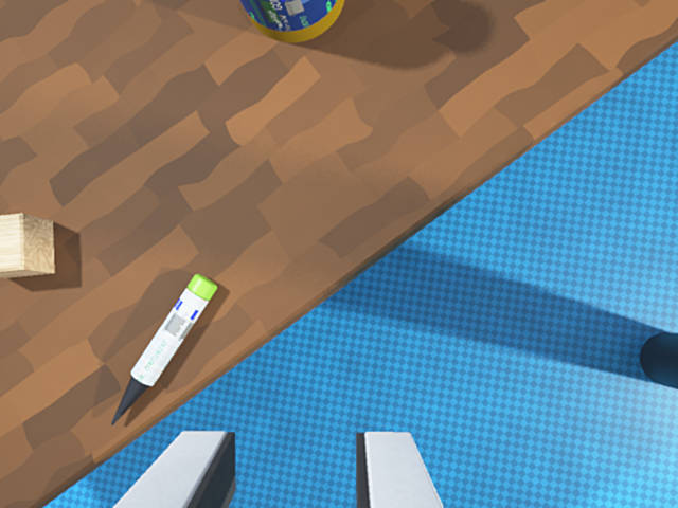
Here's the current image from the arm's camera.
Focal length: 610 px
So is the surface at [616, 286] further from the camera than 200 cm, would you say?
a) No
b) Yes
a)
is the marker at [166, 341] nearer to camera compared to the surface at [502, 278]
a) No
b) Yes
b)
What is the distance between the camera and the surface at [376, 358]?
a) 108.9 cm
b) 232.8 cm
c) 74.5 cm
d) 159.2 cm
a)
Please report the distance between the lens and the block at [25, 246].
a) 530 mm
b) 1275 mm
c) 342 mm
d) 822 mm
c)
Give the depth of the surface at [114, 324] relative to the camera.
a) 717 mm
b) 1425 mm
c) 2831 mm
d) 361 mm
d)
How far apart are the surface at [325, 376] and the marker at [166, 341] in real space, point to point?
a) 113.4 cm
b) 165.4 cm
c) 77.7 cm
c)
